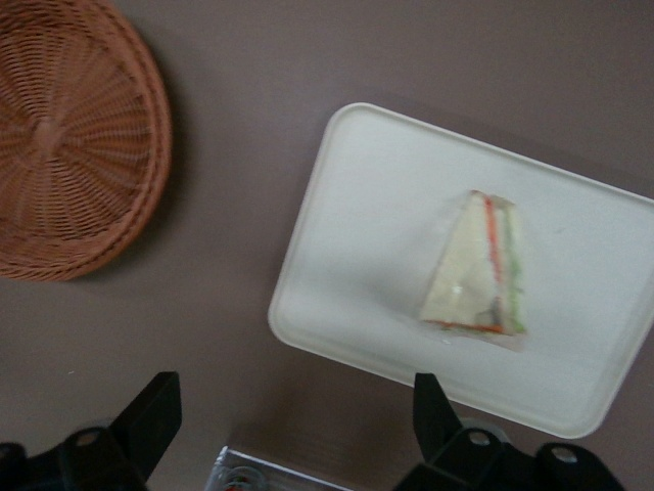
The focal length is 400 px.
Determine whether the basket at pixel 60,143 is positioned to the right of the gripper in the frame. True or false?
false
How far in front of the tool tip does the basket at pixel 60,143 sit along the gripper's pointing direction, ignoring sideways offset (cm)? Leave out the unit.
27.5
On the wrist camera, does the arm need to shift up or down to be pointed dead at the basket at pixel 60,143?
up
